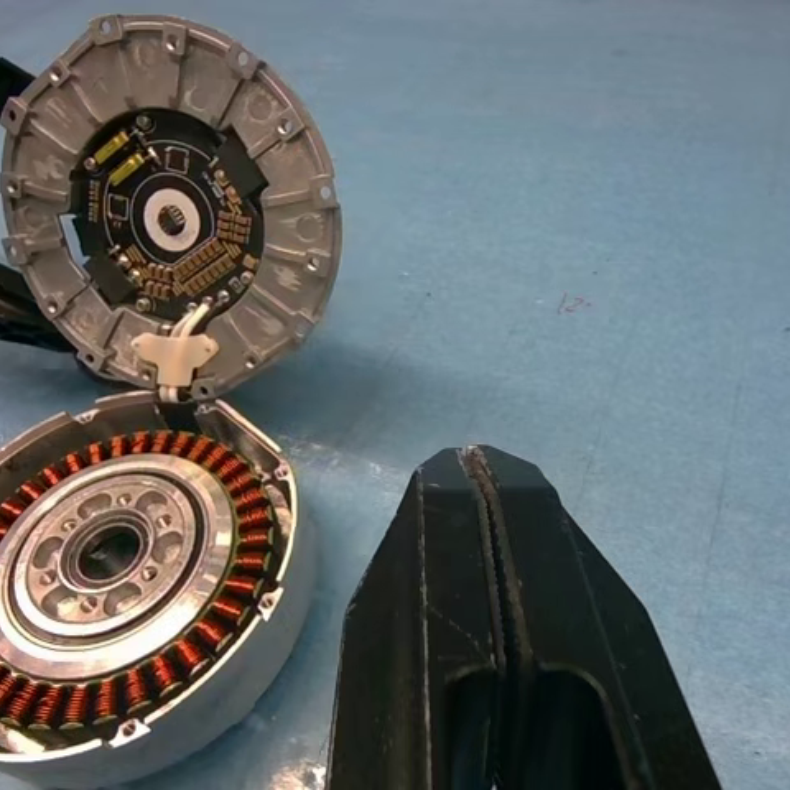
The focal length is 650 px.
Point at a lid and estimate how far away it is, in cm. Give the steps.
Pixel: (170, 190)
Endpoints: (68, 50), (274, 360)
Apparent size = sqrt((274 - 68)^2 + (360 - 50)^2) = 372 px
Physical size: about 8.9 cm
Depth = focal length * physical size / apparent size = 650 * 8.9 / 372 = 15.6 cm
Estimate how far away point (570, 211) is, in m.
0.265
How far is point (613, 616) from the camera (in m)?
0.066
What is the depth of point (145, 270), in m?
0.180
